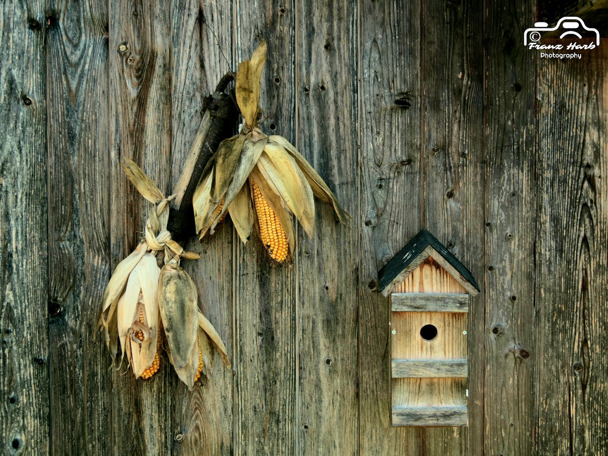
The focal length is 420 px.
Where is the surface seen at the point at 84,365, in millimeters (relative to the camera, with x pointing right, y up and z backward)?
(-633, -397, -1207)

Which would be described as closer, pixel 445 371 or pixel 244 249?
pixel 445 371

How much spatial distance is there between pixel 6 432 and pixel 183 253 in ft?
2.44

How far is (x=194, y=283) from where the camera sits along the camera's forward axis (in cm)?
120

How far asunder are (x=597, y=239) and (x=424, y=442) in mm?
777

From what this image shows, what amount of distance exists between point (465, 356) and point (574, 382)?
0.44 metres

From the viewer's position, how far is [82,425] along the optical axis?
1.21 meters

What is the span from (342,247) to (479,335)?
0.47 m

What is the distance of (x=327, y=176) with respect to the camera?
121 cm

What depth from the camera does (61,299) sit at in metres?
1.21

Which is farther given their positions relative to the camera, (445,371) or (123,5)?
(123,5)

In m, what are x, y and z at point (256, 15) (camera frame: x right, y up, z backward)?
(-0.14, 0.61, -1.21)

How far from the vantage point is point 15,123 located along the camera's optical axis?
120cm

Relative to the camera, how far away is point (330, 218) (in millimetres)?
1227

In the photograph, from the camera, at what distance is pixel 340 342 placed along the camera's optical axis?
4.00 ft

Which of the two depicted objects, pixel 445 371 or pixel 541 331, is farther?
pixel 541 331

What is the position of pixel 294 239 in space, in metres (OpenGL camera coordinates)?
(-0.03, -0.03, -1.12)

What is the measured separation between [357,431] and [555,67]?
120 centimetres

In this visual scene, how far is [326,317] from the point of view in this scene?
1221 millimetres

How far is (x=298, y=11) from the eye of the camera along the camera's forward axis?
1213mm

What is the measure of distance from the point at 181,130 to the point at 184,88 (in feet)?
0.41
